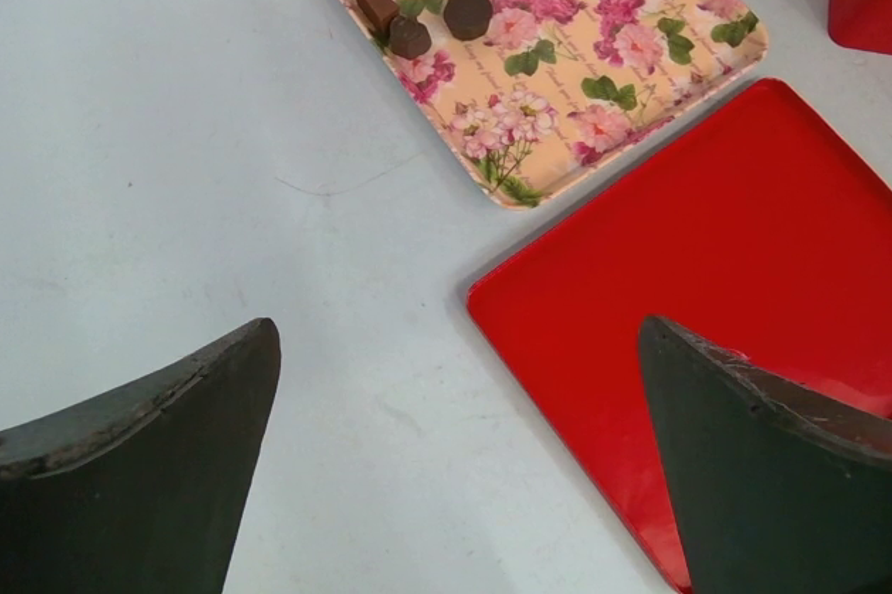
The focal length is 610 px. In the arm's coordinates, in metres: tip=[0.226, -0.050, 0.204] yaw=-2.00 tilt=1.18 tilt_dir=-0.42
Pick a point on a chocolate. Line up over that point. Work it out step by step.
Chocolate: pixel (468, 6)
Spot straight below the gripper: (471, 390)
Gap right in the picture ≈ 0.001 m
Gap up in the picture ≈ 0.236 m
Picture right, in the arm's axes = (cos(yaw), sin(yaw)) = (cos(-2.00), sin(-2.00)) = (-0.416, -0.909)
Picture up, in the arm's axes = (-sin(yaw), cos(yaw)) = (0.909, -0.416)
Move = gap right × picture right + gap up × picture up = 0.001 × (-0.416, -0.909) + 0.236 × (0.909, -0.416) = (0.214, -0.099) m
Target = tip + move = (0.226, -0.050) + (0.214, -0.099) = (0.440, -0.149) m
Distance to move = √(0.214² + (-0.099)²) = 0.236 m
Lined up before moving (within 0.02 m)? 0.236 ≥ 0.02, so no
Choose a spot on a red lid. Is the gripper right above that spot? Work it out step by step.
Red lid: pixel (752, 238)
Spot straight below the gripper: (471, 390)
Gap right in the picture ≈ 0.168 m
Gap up in the picture ≈ 0.087 m
Picture right, in the arm's axes = (cos(yaw), sin(yaw)) = (cos(-2.00), sin(-2.00)) = (-0.416, -0.909)
Picture up, in the arm's axes = (-sin(yaw), cos(yaw)) = (0.909, -0.416)
Move = gap right × picture right + gap up × picture up = 0.168 × (-0.416, -0.909) + 0.087 × (0.909, -0.416) = (0.009, -0.189) m
Target = tip + move = (0.226, -0.050) + (0.009, -0.189) = (0.235, -0.239) m
Distance to move = √(0.009² + (-0.189)²) = 0.189 m
Lined up (within 0.02 m)? 0.189 ≥ 0.02, so no
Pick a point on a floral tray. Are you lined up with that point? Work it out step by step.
Floral tray: pixel (623, 34)
Spot straight below the gripper: (471, 390)
Gap right in the picture ≈ 0.103 m
Gap up in the picture ≈ 0.230 m
Picture right, in the arm's axes = (cos(yaw), sin(yaw)) = (cos(-2.00), sin(-2.00)) = (-0.416, -0.909)
Picture up, in the arm's axes = (-sin(yaw), cos(yaw)) = (0.909, -0.416)
Move = gap right × picture right + gap up × picture up = 0.103 × (-0.416, -0.909) + 0.230 × (0.909, -0.416) = (0.166, -0.189) m
Target = tip + move = (0.226, -0.050) + (0.166, -0.189) = (0.392, -0.239) m
Distance to move = √(0.166² + (-0.189)²) = 0.252 m
Lined up (within 0.02 m)? 0.252 ≥ 0.02, so no
